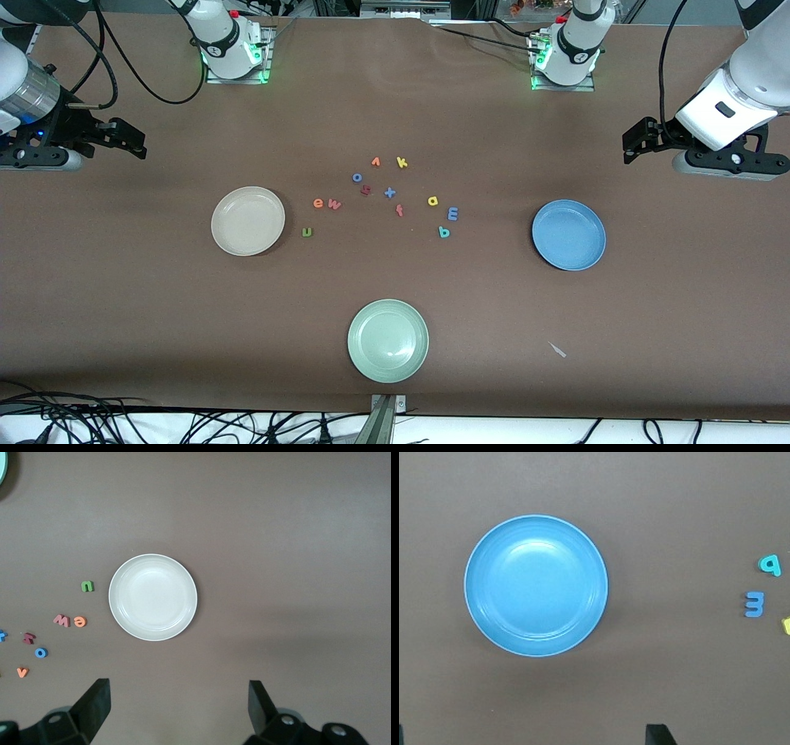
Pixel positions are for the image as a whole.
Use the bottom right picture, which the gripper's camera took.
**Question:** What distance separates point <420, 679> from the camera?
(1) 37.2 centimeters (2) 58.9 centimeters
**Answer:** (2)

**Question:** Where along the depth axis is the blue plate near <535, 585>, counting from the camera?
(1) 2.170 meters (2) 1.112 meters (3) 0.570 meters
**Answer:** (3)

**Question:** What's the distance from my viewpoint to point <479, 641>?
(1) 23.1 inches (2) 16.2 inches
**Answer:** (1)

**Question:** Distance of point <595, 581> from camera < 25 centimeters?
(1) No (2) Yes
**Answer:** (1)

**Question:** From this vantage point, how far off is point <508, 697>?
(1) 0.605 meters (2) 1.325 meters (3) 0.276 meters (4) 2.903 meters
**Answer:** (1)

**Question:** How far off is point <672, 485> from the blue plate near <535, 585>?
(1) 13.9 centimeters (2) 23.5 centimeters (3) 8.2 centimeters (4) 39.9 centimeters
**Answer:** (2)

